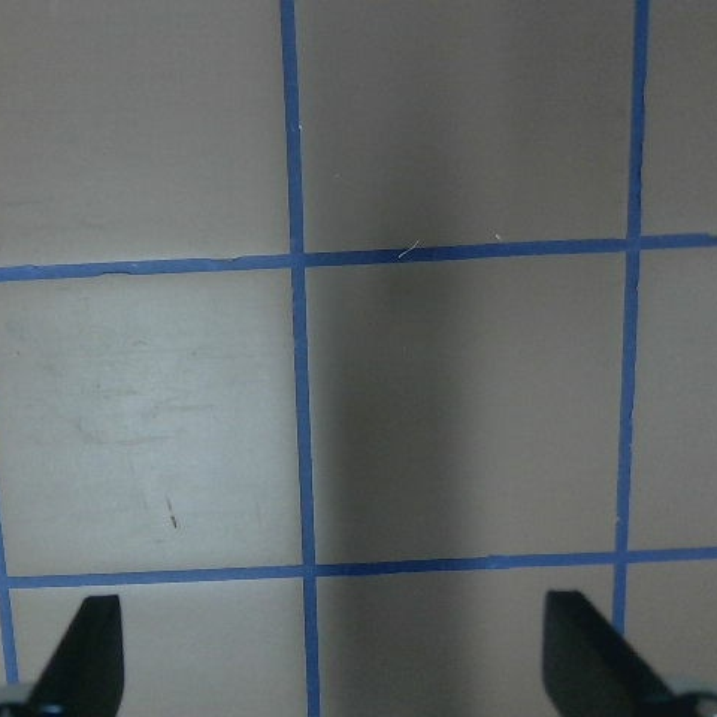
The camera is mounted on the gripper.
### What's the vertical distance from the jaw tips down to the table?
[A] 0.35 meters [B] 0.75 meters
A

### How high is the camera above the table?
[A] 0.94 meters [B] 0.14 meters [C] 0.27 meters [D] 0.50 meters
D

